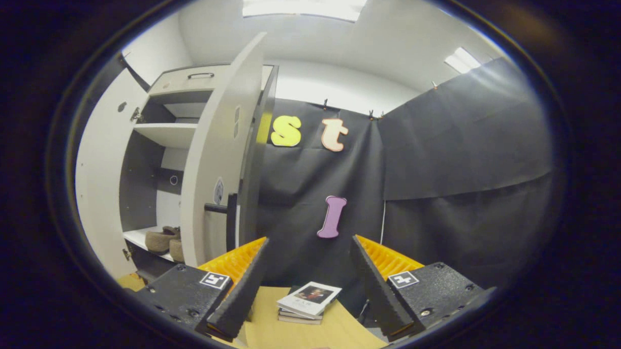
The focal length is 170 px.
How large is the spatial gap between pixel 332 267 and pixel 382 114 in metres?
1.289

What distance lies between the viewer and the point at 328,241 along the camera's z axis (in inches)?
33.73

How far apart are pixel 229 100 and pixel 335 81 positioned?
1472 mm

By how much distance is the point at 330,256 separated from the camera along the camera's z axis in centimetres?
84.3

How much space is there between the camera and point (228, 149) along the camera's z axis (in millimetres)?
231

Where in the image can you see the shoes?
[161,239]

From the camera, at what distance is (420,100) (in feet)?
2.314

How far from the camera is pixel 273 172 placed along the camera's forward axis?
887 mm

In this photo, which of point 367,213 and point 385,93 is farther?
point 385,93

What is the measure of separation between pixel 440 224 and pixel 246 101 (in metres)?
0.879

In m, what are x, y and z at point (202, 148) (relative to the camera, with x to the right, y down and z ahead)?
(-0.105, -0.029, 0.131)

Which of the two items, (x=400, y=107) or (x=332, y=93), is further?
(x=332, y=93)

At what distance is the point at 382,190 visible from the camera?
923 millimetres

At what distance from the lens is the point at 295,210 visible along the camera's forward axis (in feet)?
2.823

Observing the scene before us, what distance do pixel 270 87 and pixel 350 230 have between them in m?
0.896

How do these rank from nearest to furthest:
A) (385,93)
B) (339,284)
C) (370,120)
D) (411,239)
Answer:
(411,239) < (339,284) < (370,120) < (385,93)

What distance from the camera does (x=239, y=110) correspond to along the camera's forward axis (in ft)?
0.799

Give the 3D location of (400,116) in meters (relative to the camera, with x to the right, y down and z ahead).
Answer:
(0.573, -0.417, 0.854)
